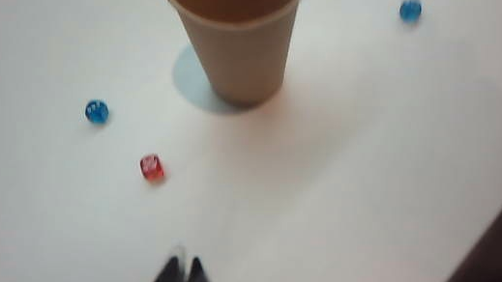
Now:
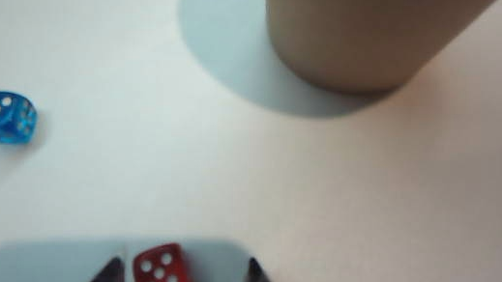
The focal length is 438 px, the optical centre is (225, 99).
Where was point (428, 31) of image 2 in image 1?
[252, 77]
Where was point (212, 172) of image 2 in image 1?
[180, 137]
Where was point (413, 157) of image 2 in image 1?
[267, 134]
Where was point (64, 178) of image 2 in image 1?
[118, 137]
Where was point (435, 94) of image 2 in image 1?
[283, 108]
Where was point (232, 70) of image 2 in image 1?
[195, 96]
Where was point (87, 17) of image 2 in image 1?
[133, 71]
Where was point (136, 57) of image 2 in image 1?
[153, 89]
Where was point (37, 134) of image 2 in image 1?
[108, 119]
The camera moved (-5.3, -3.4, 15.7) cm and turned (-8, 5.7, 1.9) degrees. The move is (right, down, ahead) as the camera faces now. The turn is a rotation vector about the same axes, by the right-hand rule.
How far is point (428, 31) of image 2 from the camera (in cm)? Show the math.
Same point in image 1: (252, 77)
Lens distortion: small
Without the rotation = (252, 77) rotated by (8, -5.7, -1.9) degrees = (207, 15)
Parallax in x = 207 - 428 = -221 px
Pixels from centre = 207 - 225 = -18 px
Depth = (focal length × move right - pixels from centre × move ahead) / parallax = (438 × (-5.3) - (-18) × 15.7) / (-221) = (-2321.4 - (-282.6)) / (-221) = -2038.8 / (-221) = 9.2 cm
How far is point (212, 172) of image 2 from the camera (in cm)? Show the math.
Same point in image 1: (180, 137)
Lens distortion: small
Without the rotation = (180, 137) rotated by (8, -5.7, -1.9) degrees = (136, 78)
Parallax in y = 78 - 172 = -94 px
Pixels from centre = 78 - 99 = -21 px
Depth = (focal length × move down - pixels from centre × move ahead) / parallax = (438 × (-3.4) - (-21) × 15.7) / (-94) = (-1489.2 - (-329.7)) / (-94) = -1159.5 / (-94) = 12.3 cm
